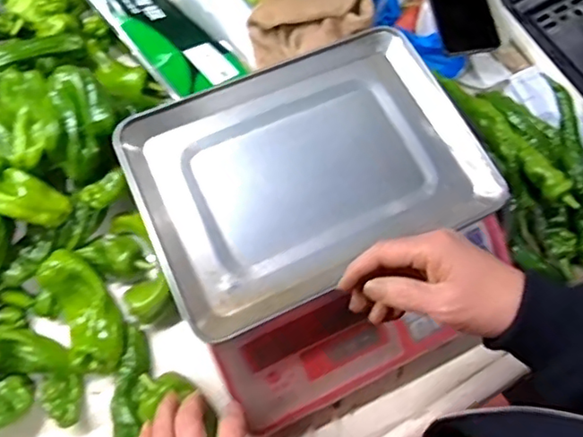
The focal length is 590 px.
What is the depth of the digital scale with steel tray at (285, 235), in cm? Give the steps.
Edges: (177, 308), (489, 153)
True size ≈ 35.4 cm
Apparent size = √((489 − 177)² + (308 − 153)²) = 348 px
Depth = focal length × true size ÷ apparent size = 590 × 35.4 ÷ 348 = 60.0 cm
